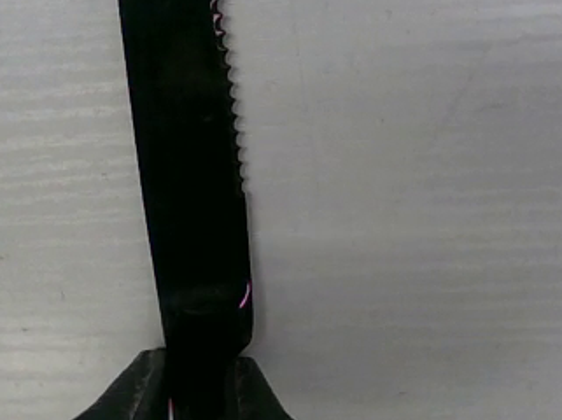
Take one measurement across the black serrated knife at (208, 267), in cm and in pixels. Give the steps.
True span ≈ 1.9 cm
Endpoints: (154, 274), (249, 263)
Span in pixels = sqrt((249 - 154)^2 + (274 - 263)^2) = 96 px
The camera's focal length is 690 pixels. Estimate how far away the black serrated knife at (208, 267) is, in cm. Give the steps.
Distance from the camera = focal length * true span / span in pixels = 690 * 1.9 / 96 = 13.7 cm
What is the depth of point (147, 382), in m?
0.122
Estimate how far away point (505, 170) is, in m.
0.127
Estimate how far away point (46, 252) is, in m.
0.143
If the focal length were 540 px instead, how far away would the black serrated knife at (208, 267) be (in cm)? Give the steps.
Distance from the camera = focal length * true span / span in pixels = 540 * 1.9 / 96 = 10.7 cm
